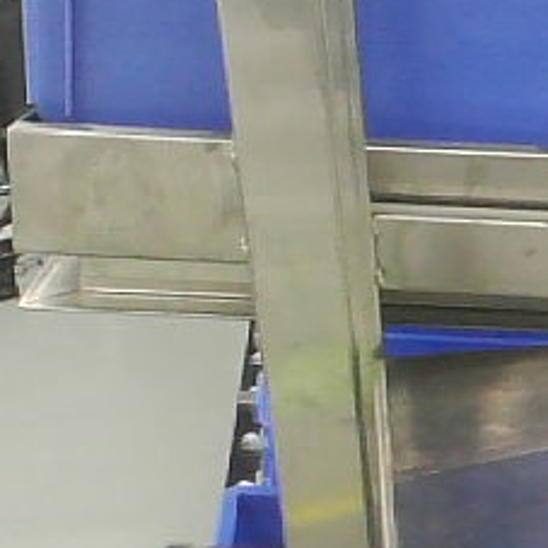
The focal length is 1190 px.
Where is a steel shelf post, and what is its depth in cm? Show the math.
Position in the image: (298, 194)
Edge pixels: (248, 230), (370, 215)
Apparent span = sqrt((370 - 248)^2 + (230 - 215)^2) = 123 px
Physical span ≈ 6.1 cm
Distance = focal length * physical span / apparent span = 1190 * 6.1 / 123 = 59.0 cm
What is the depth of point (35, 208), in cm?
63.5
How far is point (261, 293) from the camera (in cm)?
60.0
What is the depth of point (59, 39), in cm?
65.5
